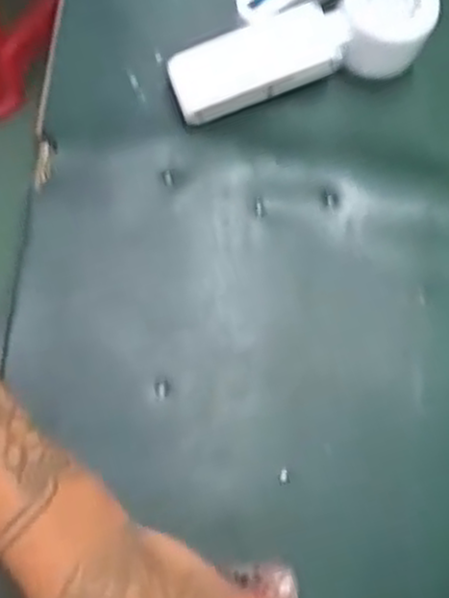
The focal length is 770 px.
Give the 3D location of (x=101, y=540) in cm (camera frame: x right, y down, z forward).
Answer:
(-5.5, 10.7, 34.9)

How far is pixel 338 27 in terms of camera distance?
0.47 metres

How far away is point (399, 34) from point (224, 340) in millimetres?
215

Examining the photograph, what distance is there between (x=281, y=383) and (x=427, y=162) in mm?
171

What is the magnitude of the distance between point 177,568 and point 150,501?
73mm

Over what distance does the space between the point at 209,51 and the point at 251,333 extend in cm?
17.8

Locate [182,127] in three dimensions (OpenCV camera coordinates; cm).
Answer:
(-2.7, -10.9, 47.7)

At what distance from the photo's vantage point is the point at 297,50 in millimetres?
469

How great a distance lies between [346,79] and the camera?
492 mm

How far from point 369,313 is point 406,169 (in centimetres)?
9.9

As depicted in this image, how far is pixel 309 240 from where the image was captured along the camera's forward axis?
482 mm

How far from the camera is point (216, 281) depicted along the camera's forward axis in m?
0.47

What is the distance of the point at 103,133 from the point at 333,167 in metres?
0.15

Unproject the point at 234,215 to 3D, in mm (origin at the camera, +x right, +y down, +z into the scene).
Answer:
(6, -53, 480)

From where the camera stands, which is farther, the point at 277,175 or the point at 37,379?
the point at 277,175

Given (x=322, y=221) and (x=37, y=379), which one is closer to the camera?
(x=37, y=379)

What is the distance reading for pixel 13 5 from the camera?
1099 millimetres

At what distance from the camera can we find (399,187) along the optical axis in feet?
1.61

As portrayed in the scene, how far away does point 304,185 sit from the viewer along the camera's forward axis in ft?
1.60

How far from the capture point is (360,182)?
49.1cm
